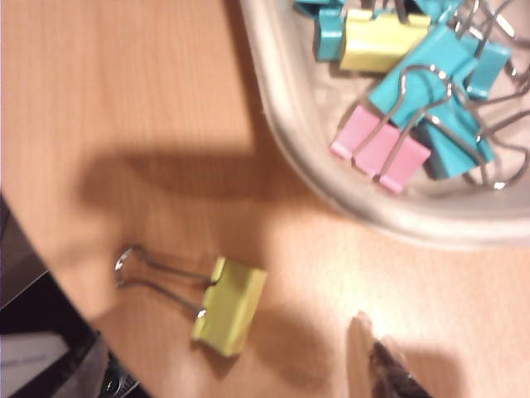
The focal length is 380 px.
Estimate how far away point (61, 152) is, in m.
0.14
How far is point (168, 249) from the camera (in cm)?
12.8
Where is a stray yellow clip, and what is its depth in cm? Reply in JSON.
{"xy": [233, 298], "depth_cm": 11.7}
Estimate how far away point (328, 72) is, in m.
0.13
